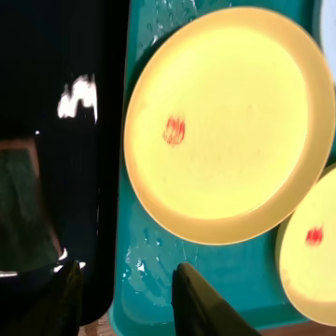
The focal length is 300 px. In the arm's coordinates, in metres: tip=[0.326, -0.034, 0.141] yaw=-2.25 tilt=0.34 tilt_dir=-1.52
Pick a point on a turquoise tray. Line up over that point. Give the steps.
Turquoise tray: pixel (142, 280)
Going straight down, the gripper lands at: (79, 170)
Gap right in the picture ≈ 0.054 m
Gap up in the picture ≈ -0.107 m
Picture right, in the arm's axes = (cos(yaw), sin(yaw)) = (cos(-2.25), sin(-2.25)) = (-0.628, -0.778)
Picture up, in the arm's axes = (-sin(yaw), cos(yaw)) = (0.778, -0.628)
Move = gap right · picture right + gap up · picture up = 0.054 · (-0.628, -0.778) + (-0.107) · (0.778, -0.628) = (-0.117, 0.025) m
Target = tip + move = (0.326, -0.034) + (-0.117, 0.025) = (0.209, -0.009) m
Distance to move = √((-0.117)² + 0.025²) = 0.120 m
Already lined up (within 0.02 m)? 0.120 ≥ 0.02, so no
